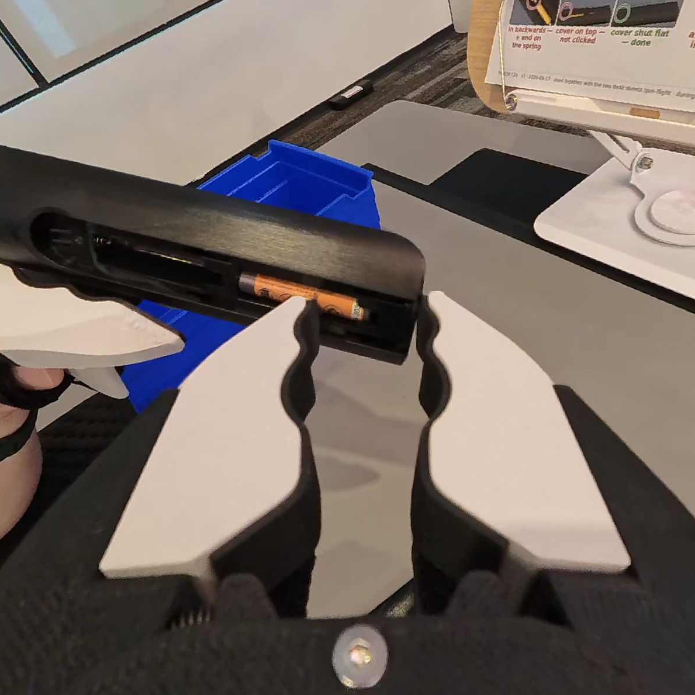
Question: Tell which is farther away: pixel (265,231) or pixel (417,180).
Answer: pixel (417,180)

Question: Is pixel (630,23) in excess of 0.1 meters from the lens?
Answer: yep

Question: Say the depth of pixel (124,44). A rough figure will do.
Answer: 2.38 meters

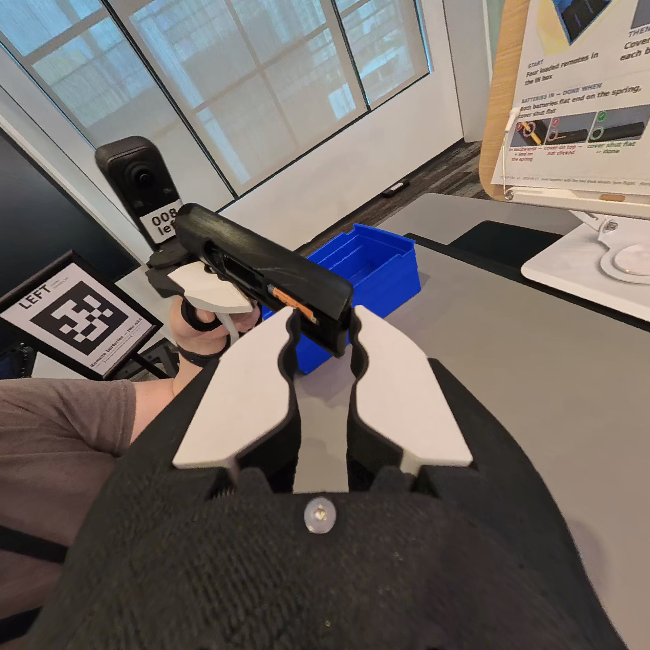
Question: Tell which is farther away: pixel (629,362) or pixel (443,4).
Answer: pixel (443,4)

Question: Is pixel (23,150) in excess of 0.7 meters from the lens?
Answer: yep

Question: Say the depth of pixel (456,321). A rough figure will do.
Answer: 0.42 meters

